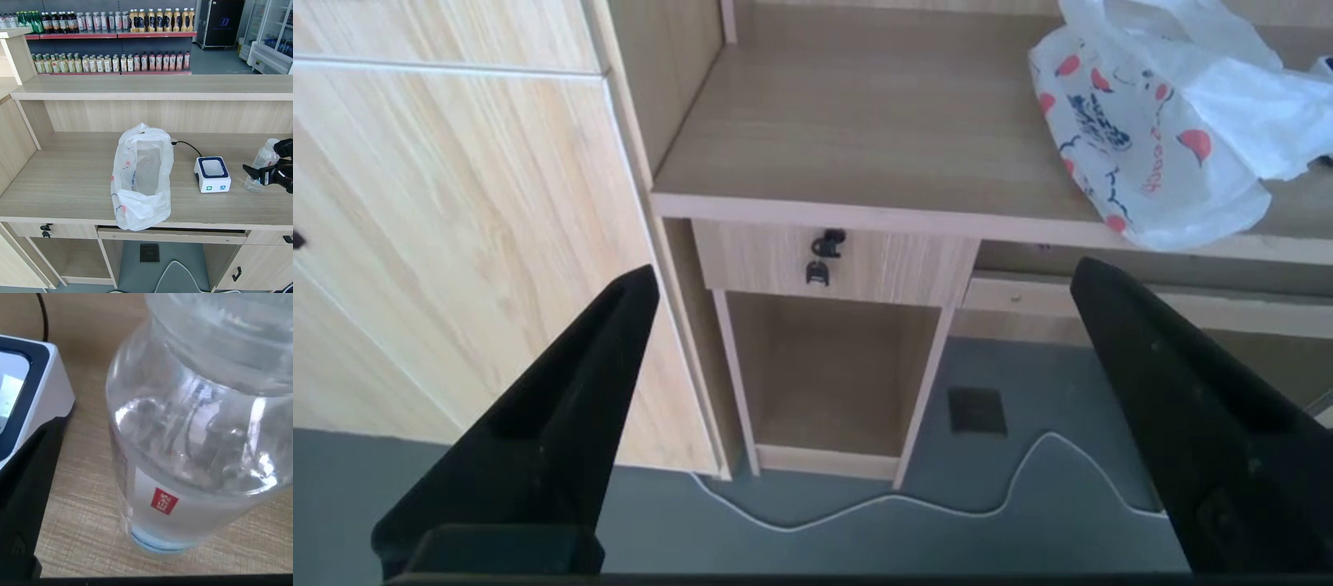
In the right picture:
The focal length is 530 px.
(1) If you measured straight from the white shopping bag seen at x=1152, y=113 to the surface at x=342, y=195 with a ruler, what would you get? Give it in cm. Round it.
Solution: 76 cm
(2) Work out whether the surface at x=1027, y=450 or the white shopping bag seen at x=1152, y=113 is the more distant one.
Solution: the surface at x=1027, y=450
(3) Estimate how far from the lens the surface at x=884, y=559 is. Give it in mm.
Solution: 975 mm
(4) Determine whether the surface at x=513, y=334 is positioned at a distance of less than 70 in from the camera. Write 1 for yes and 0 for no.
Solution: 1
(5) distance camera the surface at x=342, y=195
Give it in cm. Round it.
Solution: 55 cm
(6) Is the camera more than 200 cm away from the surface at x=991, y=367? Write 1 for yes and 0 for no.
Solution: 0
